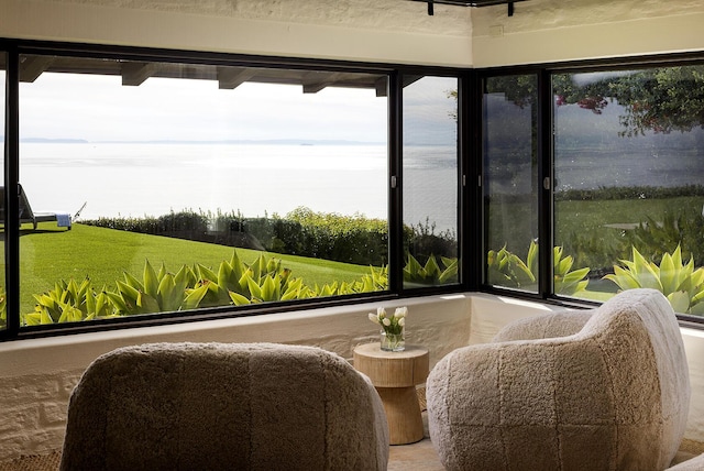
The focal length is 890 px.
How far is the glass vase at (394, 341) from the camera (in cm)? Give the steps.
Opposite edges: (380, 341), (405, 341)
Actual span ~ 14.4 cm
Apparent span = 405 - 380 = 25 px
Distance = focal length * actual span / apparent span = 890 * 14.4 / 25 = 512.6 cm
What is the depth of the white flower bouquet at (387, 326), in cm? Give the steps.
Opposite edges: (383, 307), (383, 350)
Actual span ~ 25.1 cm
Apparent span = 350 - 307 = 43 px
Distance = focal length * actual span / apparent span = 890 * 25.1 / 43 = 519.5 cm
